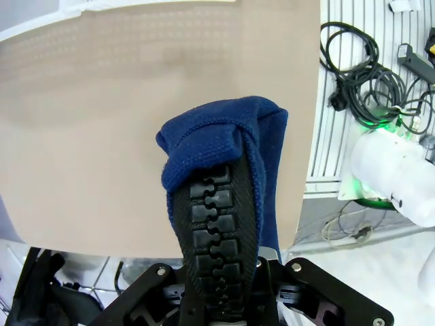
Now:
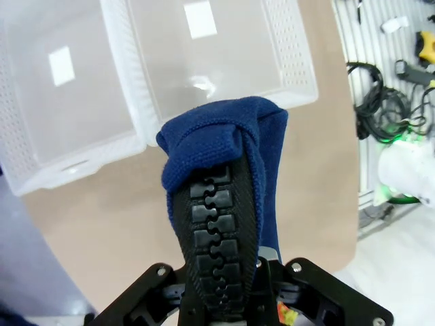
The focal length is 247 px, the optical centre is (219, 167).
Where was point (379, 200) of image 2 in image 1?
[346, 194]
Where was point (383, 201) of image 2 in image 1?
[351, 198]
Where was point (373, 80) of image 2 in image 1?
[367, 53]
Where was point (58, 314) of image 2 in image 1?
[10, 238]
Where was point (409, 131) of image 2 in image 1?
[399, 123]
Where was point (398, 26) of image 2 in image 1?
[409, 8]
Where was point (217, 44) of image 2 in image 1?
out of view
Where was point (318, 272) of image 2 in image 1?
on the gripper
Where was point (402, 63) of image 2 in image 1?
[406, 46]
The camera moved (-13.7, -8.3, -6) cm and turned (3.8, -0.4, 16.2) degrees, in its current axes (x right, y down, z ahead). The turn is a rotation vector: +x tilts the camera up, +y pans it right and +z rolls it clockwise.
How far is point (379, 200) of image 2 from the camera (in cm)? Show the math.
Match in image 1: (346, 194)
Lens distortion: too large to triangulate
Depth by eye ≈ 61.7 cm
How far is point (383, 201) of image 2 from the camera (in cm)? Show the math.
Match in image 1: (351, 198)
Lens distortion: too large to triangulate
Depth by eye ≈ 61.8 cm
